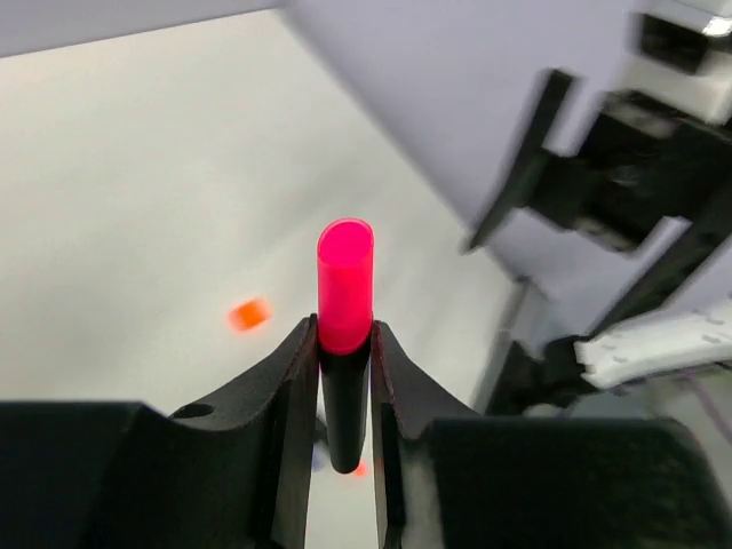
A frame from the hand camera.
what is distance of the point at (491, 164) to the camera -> Roughly 0.844 m
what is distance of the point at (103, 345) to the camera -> Roughly 0.407 m
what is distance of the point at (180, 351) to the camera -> Roughly 0.446 m
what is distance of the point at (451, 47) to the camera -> Roughly 0.765 m
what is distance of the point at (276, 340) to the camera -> Roughly 0.516 m
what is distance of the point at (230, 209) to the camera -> Roughly 0.555 m
